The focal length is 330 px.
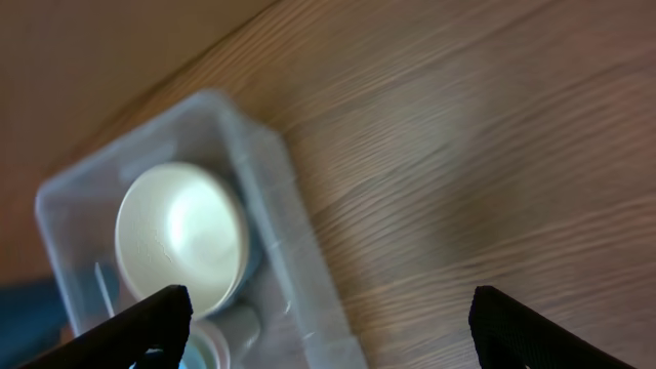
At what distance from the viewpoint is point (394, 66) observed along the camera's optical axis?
1.225 ft

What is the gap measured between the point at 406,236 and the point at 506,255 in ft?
0.340

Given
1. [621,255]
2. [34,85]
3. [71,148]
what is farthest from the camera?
[71,148]

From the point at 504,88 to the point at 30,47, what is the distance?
476 millimetres

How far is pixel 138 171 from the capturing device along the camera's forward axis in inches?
15.10

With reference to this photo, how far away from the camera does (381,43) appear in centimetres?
37.7

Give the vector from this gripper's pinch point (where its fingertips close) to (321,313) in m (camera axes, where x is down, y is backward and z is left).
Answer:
(0.126, -0.317, 0.004)

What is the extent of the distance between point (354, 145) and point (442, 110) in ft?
0.342

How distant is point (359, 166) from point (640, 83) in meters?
0.273

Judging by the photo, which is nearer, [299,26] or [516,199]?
[516,199]

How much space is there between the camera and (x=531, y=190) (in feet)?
1.096

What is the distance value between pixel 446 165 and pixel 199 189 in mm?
274

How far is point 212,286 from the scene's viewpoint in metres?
0.397

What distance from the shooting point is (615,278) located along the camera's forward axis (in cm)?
31.4

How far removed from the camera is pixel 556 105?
1.063ft

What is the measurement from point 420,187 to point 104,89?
42.4 centimetres

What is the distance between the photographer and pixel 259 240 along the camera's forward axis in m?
0.422

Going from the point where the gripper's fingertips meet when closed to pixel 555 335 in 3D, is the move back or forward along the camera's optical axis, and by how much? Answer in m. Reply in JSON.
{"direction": "back", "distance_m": 0.031}

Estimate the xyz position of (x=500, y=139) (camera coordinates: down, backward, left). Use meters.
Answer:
(-0.045, -0.341, -0.181)

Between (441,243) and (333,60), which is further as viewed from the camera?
(333,60)

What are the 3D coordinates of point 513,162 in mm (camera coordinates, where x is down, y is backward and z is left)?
(-21, -339, -192)

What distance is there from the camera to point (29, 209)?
59.3 cm

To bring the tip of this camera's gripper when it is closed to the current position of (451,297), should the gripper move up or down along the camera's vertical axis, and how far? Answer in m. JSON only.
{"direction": "down", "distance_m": 0.091}

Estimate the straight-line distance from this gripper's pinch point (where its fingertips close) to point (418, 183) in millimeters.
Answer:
296

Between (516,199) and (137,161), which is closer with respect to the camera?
(516,199)

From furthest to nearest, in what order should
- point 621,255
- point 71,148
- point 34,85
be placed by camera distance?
point 71,148 → point 34,85 → point 621,255

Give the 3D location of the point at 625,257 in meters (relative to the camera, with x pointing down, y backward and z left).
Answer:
(0.070, -0.310, -0.283)
